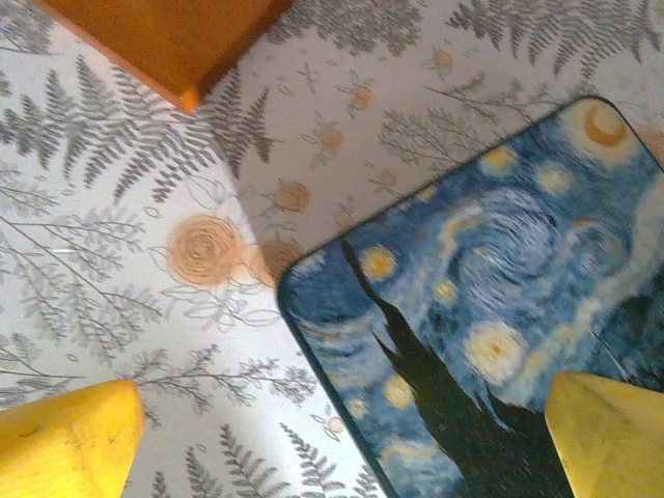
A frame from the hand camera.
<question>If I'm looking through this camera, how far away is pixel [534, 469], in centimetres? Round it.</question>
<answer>Approximately 14 cm</answer>
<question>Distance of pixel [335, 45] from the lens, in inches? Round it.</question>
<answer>Approximately 10 in</answer>
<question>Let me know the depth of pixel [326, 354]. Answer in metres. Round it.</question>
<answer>Approximately 0.14 m</answer>
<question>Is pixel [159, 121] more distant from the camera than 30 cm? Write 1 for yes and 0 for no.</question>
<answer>0</answer>
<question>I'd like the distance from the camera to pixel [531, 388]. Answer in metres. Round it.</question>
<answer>Approximately 0.15 m</answer>
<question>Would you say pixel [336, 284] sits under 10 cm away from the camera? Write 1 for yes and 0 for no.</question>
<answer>0</answer>
